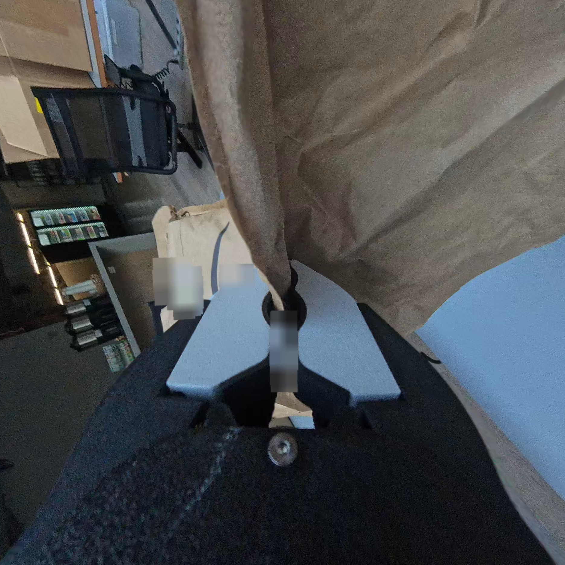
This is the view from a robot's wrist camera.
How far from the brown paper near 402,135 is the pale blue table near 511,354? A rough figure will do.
Roughly 14 in in a straight line.
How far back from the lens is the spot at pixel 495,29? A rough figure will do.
The spot at pixel 495,29 sits about 4 in away.
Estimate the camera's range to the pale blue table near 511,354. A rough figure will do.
Close to 12 in.
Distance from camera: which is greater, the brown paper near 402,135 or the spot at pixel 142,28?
I'd go with the spot at pixel 142,28.
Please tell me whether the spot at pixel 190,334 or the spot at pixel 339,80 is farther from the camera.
The spot at pixel 339,80.
